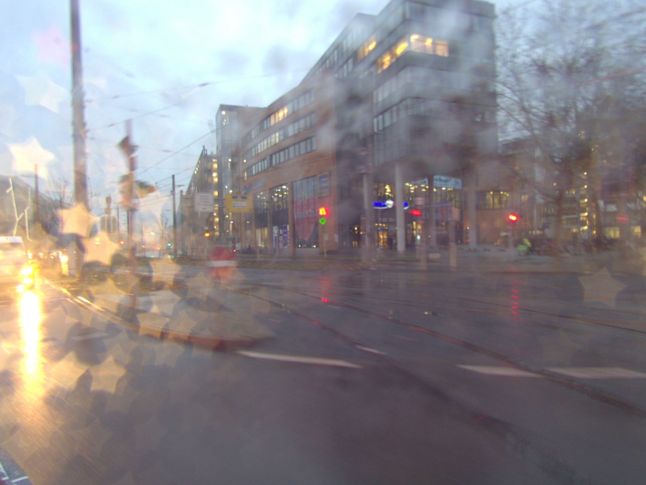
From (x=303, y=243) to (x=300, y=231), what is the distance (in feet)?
5.59

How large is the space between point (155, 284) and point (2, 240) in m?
17.3

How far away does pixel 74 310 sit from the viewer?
9.48m

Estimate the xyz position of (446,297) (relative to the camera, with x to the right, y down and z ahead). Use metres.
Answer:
(3.42, 1.48, 11.43)

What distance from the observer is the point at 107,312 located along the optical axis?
9262mm

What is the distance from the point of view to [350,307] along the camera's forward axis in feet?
33.3

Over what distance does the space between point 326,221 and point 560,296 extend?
4244 centimetres

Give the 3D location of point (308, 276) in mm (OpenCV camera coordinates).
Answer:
(-713, 1662, 20148)

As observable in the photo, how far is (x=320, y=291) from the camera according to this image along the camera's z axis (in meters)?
13.5

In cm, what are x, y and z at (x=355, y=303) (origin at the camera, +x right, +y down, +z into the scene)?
(84, 154, 1059)

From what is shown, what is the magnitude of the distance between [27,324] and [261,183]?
61.9 meters

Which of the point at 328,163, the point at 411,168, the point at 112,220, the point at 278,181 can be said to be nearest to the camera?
the point at 112,220

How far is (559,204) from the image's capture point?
33069mm

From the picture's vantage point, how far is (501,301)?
10.4 metres

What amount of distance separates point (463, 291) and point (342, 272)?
32.3 ft

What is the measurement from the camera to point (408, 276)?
18.5 metres

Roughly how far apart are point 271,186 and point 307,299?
55.1 meters

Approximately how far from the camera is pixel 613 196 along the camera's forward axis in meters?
29.5

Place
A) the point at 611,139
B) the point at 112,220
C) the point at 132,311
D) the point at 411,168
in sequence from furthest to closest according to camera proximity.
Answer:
the point at 411,168 → the point at 611,139 → the point at 112,220 → the point at 132,311

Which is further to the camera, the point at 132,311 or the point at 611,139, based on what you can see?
the point at 611,139

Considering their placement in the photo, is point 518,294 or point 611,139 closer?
point 518,294

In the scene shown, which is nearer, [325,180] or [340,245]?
[325,180]

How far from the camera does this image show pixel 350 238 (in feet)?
182
